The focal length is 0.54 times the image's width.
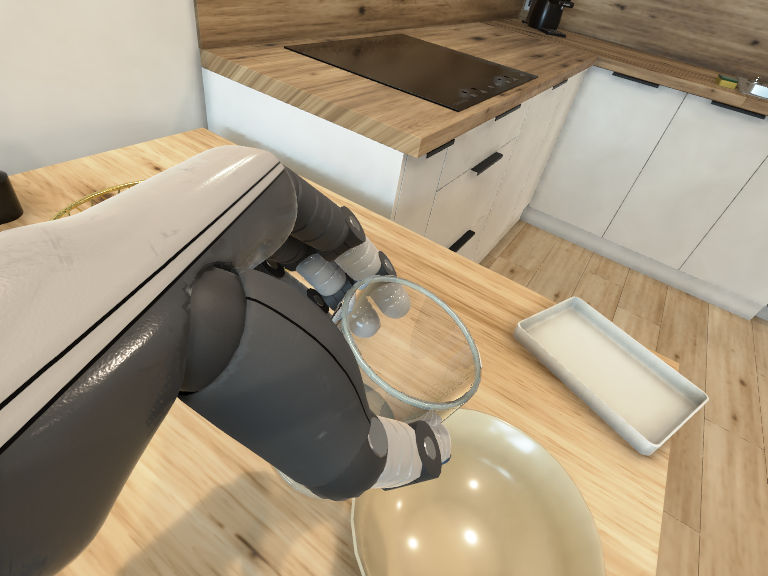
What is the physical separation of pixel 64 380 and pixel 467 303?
2.034ft

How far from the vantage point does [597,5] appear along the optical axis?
228.3cm

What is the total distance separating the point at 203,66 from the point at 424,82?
532 mm

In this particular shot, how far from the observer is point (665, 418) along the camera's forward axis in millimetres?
545

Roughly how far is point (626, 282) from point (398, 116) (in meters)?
1.844

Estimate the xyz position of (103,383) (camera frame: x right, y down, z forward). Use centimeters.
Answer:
(-4.8, 1.6, 7.2)

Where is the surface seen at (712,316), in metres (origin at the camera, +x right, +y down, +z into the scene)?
(1.618, 0.140, 2.081)

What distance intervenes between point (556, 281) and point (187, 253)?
2.188 m

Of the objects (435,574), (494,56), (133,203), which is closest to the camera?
(133,203)

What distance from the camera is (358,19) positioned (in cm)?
136.8

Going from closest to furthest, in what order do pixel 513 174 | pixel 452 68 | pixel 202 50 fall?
pixel 202 50 < pixel 452 68 < pixel 513 174

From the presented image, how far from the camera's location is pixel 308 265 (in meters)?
0.243

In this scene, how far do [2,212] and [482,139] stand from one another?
3.438 ft

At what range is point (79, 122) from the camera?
85.0 centimetres

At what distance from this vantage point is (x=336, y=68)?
1.040 metres

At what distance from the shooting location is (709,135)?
1.840m

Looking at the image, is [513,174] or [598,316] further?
[513,174]

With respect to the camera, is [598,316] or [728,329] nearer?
[598,316]

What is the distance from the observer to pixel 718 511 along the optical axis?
129.6 centimetres

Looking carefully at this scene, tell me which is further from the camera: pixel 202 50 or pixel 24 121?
pixel 202 50

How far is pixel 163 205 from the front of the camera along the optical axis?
101 mm

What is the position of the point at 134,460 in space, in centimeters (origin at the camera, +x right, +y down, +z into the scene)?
(-4.9, 3.4, 8.3)

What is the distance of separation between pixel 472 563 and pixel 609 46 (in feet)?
8.573
